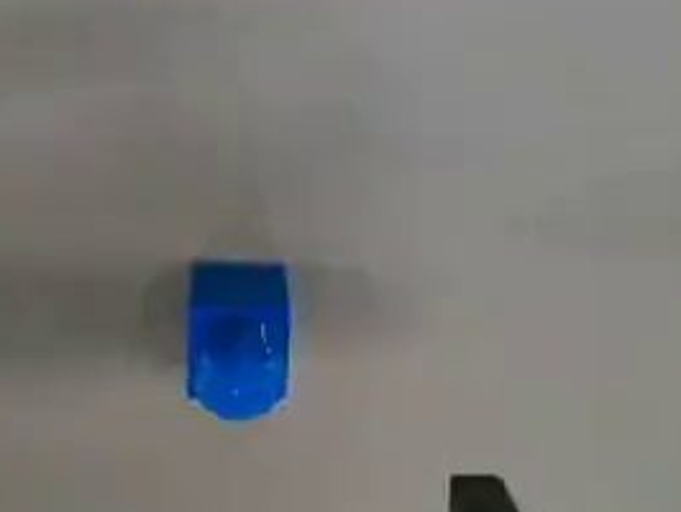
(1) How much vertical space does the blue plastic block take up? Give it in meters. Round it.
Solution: 0.05 metres
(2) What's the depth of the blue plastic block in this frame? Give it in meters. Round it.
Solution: 0.29 metres
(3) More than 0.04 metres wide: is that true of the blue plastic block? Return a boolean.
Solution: false
